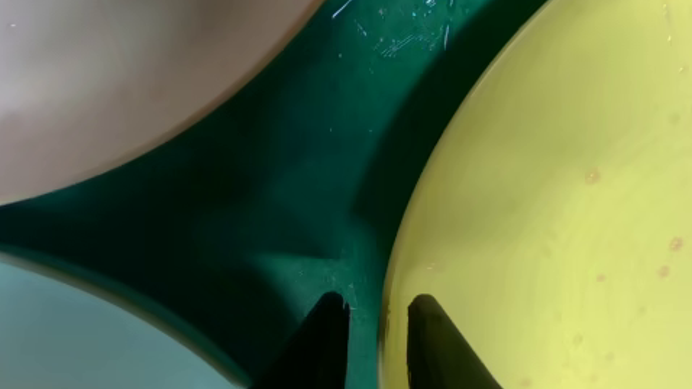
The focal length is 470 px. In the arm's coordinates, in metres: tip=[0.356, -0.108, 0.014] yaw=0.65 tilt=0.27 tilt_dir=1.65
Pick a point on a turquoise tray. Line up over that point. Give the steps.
Turquoise tray: pixel (319, 178)
Spot straight below the gripper: (364, 274)
Offset right in the picture ~ -0.010 m
Offset up in the picture ~ 0.024 m
Picture right, in the arm's axes = (cos(yaw), sin(yaw)) = (cos(0.65), sin(0.65)) = (0.796, 0.605)
Picture up, in the arm's axes = (-sin(yaw), cos(yaw)) = (-0.605, 0.796)
Move = offset right * picture right + offset up * picture up = -0.010 * (0.796, 0.605) + 0.024 * (-0.605, 0.796) = (-0.022, 0.013) m
Target = tip + move = (0.356, -0.108) + (-0.022, 0.013) = (0.334, -0.095) m
Length of the move = sqrt((-0.022)**2 + 0.013**2) = 0.026 m
Lined up already (within 0.02 m)? 0.026 >= 0.02, so no
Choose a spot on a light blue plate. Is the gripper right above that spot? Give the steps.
Light blue plate: pixel (29, 339)
Spot straight below the gripper: (364, 274)
Offset right in the picture ~ -0.072 m
Offset up in the picture ~ -0.008 m
Picture right, in the arm's axes = (cos(yaw), sin(yaw)) = (cos(0.65), sin(0.65)) = (0.796, 0.605)
Picture up, in the arm's axes = (-sin(yaw), cos(yaw)) = (-0.605, 0.796)
Move = offset right * picture right + offset up * picture up = -0.072 * (0.796, 0.605) + (-0.008) * (-0.605, 0.796) = (-0.052, -0.050) m
Target = tip + move = (0.356, -0.108) + (-0.052, -0.050) = (0.304, -0.158) m
Length of the move = sqrt((-0.052)**2 + (-0.050)**2) = 0.072 m
Lined up (within 0.02 m)? 0.072 >= 0.02, so no
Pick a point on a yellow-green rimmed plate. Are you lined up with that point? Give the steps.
Yellow-green rimmed plate: pixel (637, 178)
Spot straight below the gripper: (364, 274)
Offset right in the picture ~ 0.067 m
Offset up in the picture ~ 0.022 m
Picture right, in the arm's axes = (cos(yaw), sin(yaw)) = (cos(0.65), sin(0.65)) = (0.796, 0.605)
Picture up, in the arm's axes = (-sin(yaw), cos(yaw)) = (-0.605, 0.796)
Move = offset right * picture right + offset up * picture up = 0.067 * (0.796, 0.605) + 0.022 * (-0.605, 0.796) = (0.040, 0.058) m
Target = tip + move = (0.356, -0.108) + (0.040, 0.058) = (0.396, -0.050) m
Length of the move = sqrt(0.040**2 + 0.058**2) = 0.070 m
Lined up (within 0.02 m)? 0.070 >= 0.02, so no
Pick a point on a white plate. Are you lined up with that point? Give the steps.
White plate: pixel (102, 20)
Spot straight below the gripper: (364, 274)
Offset right in the picture ~ -0.051 m
Offset up in the picture ~ 0.058 m
Picture right, in the arm's axes = (cos(yaw), sin(yaw)) = (cos(0.65), sin(0.65)) = (0.796, 0.605)
Picture up, in the arm's axes = (-sin(yaw), cos(yaw)) = (-0.605, 0.796)
Move = offset right * picture right + offset up * picture up = -0.051 * (0.796, 0.605) + 0.058 * (-0.605, 0.796) = (-0.076, 0.015) m
Target = tip + move = (0.356, -0.108) + (-0.076, 0.015) = (0.280, -0.093) m
Length of the move = sqrt((-0.076)**2 + 0.015**2) = 0.077 m
Lined up (within 0.02 m)? 0.077 >= 0.02, so no
